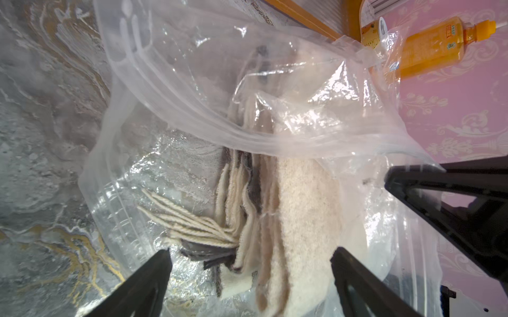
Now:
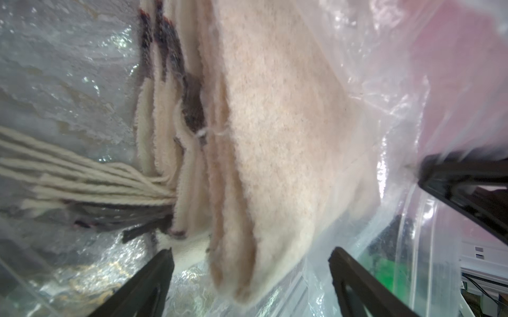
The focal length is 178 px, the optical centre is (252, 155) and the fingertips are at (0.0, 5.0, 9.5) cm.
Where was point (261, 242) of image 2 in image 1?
[293, 286]
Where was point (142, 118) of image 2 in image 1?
[221, 189]
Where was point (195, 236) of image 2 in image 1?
[246, 273]
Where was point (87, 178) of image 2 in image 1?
[191, 226]
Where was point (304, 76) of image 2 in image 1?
[328, 174]
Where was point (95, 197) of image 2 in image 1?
[195, 239]
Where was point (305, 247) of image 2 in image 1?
[321, 295]
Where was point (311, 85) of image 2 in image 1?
[331, 176]
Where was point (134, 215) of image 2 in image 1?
[210, 251]
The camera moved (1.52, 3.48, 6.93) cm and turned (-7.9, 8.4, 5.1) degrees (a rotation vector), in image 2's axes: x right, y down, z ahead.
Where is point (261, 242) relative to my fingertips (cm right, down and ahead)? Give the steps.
In image 1: (293, 286)
Lens distortion: small
With the camera's turn undone = (293, 286) rotated by (7.9, -8.4, -5.1) degrees = (273, 246)
Parallax in x = 273 - 261 = 12 px
Pixels from centre = 273 - 252 = 21 px
Depth = (focal length × move right - pixels from centre × move ahead) / parallax = (178 × 1.52 - 21 × 6.93) / 12 = (270.56 - 145.53) / 12 = 125.03 / 12 = 10.4 cm
Right of the camera ≈ 0.6 cm
Down from the camera ≈ 4.7 cm
From the fingertips = (right, down, depth) - fingertips = (0.6, 4.7, 10.4) - (0.0, 5.0, 9.5) = (0.6, -0.3, 0.9) cm
Between the fingers? maybe
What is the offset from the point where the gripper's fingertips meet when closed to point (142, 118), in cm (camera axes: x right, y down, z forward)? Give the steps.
In image 1: (221, 189)
Lens distortion: small
With the camera's turn undone = (221, 189) rotated by (7.9, -8.4, -5.1) degrees = (196, 169)
Parallax in x = 196 - 142 = 54 px
Pixels from centre = 196 - 252 = -56 px
Depth = (focal length × move right - pixels from centre × move ahead) / parallax = (178 × 1.52 - (-56) × 6.93) / 54 = (270.56 - (-388.08)) / 54 = 658.64 / 54 = 12.2 cm
Right of the camera = (x - centre x) × depth / focal length = (142 - 252) × 12.2 / 178 = -7.5 cm
Down from the camera = (y - centre y) × depth / focal length = (118 - 155) × 12.2 / 178 = -2.5 cm
From the fingertips = (right, down, depth) - fingertips = (-7.5, -2.5, 12.2) - (0.0, 5.0, 9.5) = (-7.5, -7.5, 2.7) cm
Between the fingers? no
